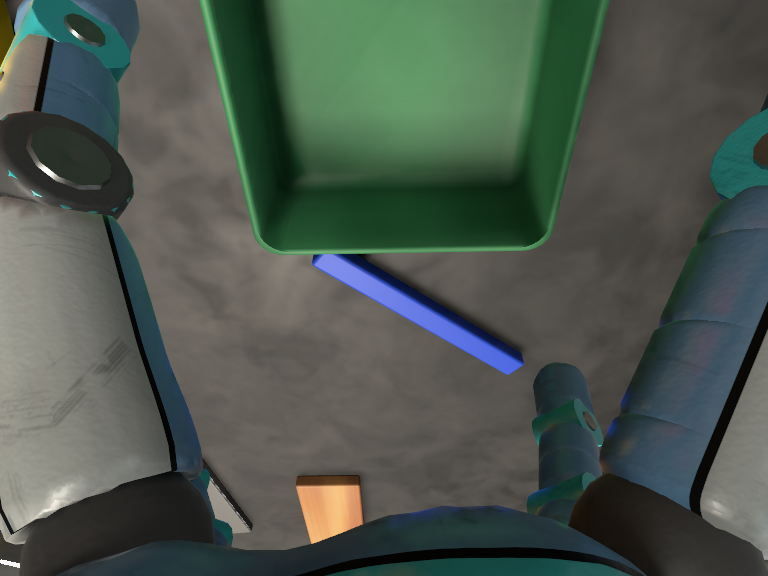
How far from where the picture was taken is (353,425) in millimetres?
359

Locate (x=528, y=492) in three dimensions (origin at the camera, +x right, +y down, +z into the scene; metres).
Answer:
(0.120, 0.169, 0.425)

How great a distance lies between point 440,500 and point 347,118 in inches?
13.48

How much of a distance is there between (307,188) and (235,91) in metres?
0.068

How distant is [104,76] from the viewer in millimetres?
73

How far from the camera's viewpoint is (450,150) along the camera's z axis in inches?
8.49

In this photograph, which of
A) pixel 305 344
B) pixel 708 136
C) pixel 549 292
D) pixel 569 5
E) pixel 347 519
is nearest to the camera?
pixel 569 5

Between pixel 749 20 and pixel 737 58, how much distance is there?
1.3cm

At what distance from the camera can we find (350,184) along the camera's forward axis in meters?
0.224

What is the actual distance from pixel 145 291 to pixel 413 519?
4.0 centimetres

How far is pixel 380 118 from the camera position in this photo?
0.206 m

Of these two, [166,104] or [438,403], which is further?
[438,403]

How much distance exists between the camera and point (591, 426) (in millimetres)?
137

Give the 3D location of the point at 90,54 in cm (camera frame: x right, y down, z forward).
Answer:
(-4.1, -3.3, 7.2)

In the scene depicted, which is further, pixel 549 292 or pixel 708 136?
pixel 549 292

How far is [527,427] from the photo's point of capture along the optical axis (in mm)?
361

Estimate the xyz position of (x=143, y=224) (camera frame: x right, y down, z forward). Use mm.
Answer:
(-115, -30, 245)

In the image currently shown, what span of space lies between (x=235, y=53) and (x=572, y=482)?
6.02 inches

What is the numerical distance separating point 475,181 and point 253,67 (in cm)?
10.1

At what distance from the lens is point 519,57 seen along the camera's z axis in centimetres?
19.1

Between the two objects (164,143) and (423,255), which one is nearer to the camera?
(164,143)

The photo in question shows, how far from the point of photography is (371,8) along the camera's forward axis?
7.07 inches

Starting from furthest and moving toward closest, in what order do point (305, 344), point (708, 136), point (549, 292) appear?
point (305, 344) > point (549, 292) > point (708, 136)
